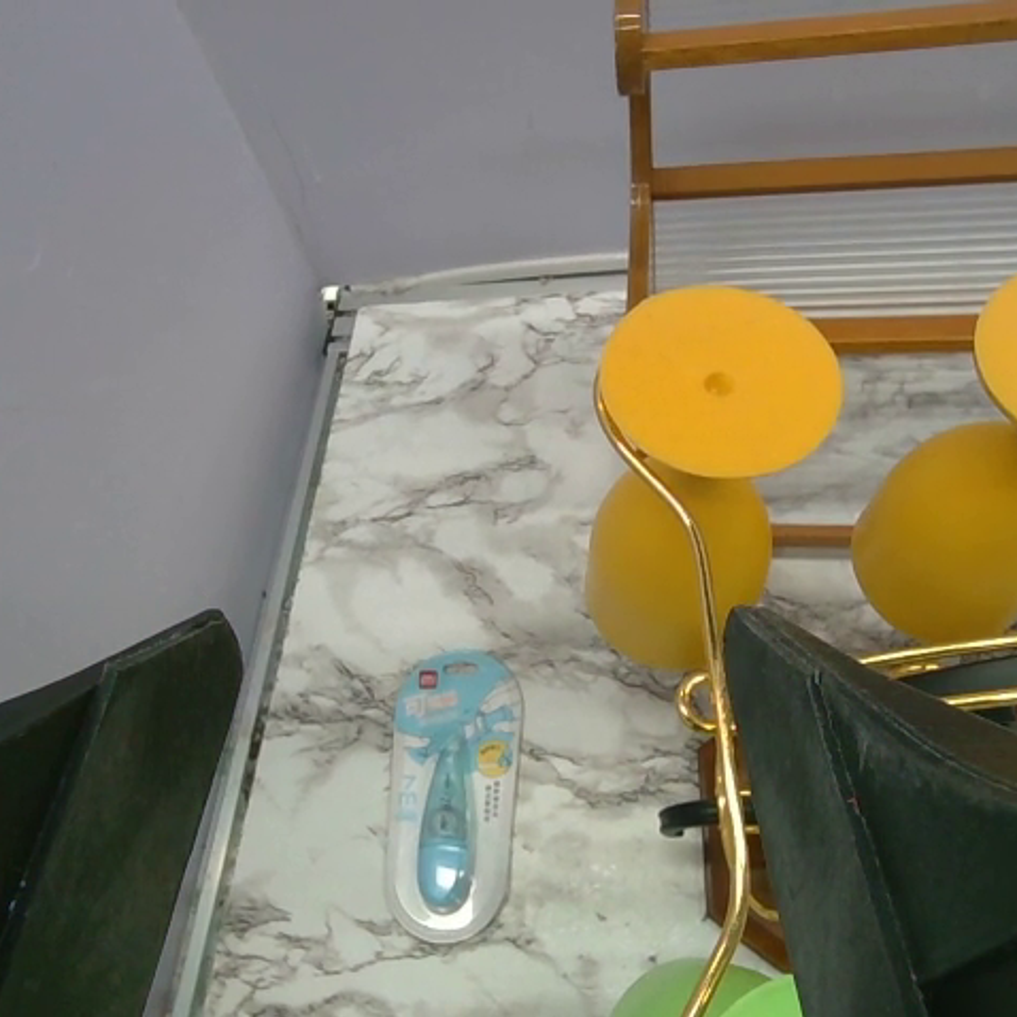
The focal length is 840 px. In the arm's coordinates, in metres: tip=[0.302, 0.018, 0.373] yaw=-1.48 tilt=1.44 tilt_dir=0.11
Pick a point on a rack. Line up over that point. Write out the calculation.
Rack: at (647, 54)
Going straight down, the gripper lands at: (605, 908)
Offset right in the picture ≈ 0.055 m
Offset up in the picture ≈ 0.281 m
Picture right, in the arm's axes = (cos(yaw), sin(yaw)) = (cos(-1.48), sin(-1.48)) = (0.091, -0.996)
Picture up, in the arm's axes = (-sin(yaw), cos(yaw)) = (0.996, 0.091)
Move = offset right * picture right + offset up * picture up = 0.055 * (0.091, -0.996) + 0.281 * (0.996, 0.091) = (0.285, -0.029) m
Goal = tip + move = (0.302, 0.018) + (0.285, -0.029) = (0.587, -0.011) m
Length of the move = sqrt(0.285^2 + (-0.029)^2) = 0.286 m
Already lined up (within 0.02 m)? 0.286 >= 0.02, so no
